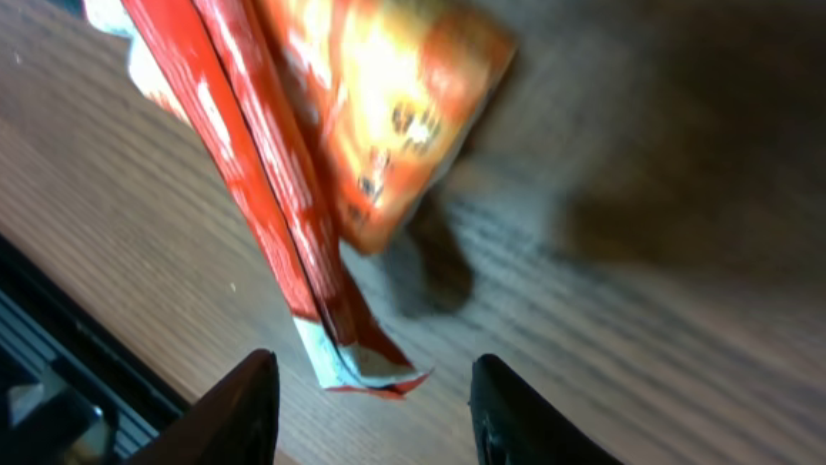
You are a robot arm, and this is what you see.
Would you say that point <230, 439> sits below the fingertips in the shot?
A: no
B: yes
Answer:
B
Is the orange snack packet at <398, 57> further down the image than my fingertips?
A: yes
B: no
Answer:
B
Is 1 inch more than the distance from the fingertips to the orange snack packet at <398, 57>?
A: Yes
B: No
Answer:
B
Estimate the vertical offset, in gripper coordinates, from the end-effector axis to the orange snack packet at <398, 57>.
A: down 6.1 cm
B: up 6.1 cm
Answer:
B
